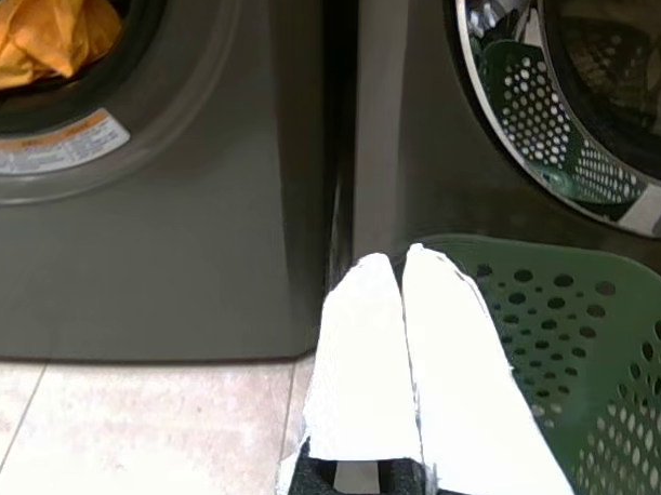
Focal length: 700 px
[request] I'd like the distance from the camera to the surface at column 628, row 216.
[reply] Approximately 670 mm
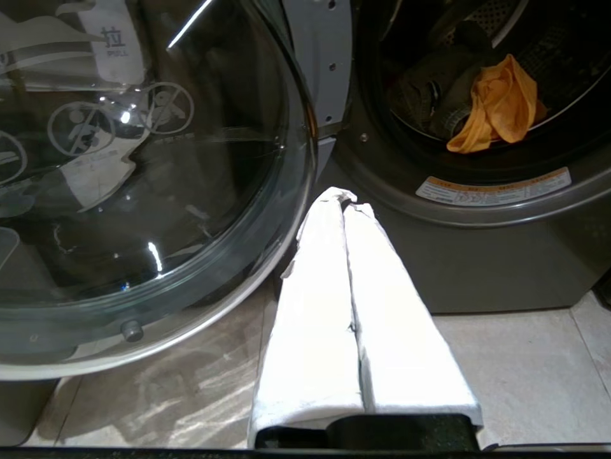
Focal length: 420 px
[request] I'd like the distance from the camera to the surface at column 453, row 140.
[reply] Approximately 694 mm
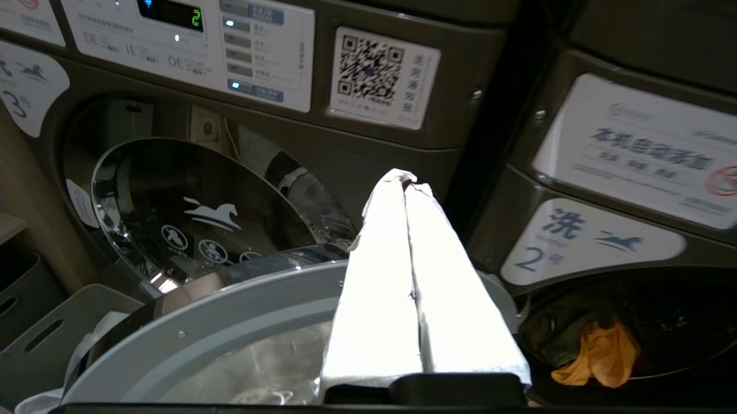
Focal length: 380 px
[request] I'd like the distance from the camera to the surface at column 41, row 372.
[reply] Approximately 823 mm
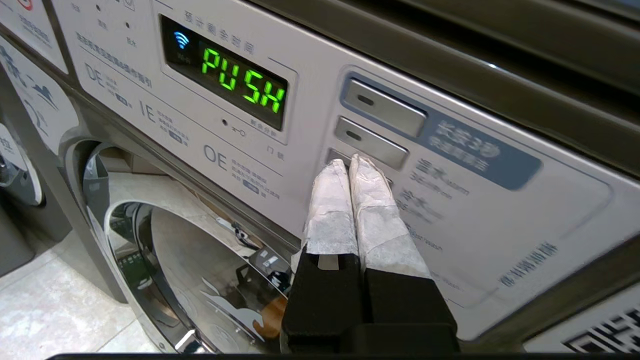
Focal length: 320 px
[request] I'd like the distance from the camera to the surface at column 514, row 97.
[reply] Approximately 89 mm
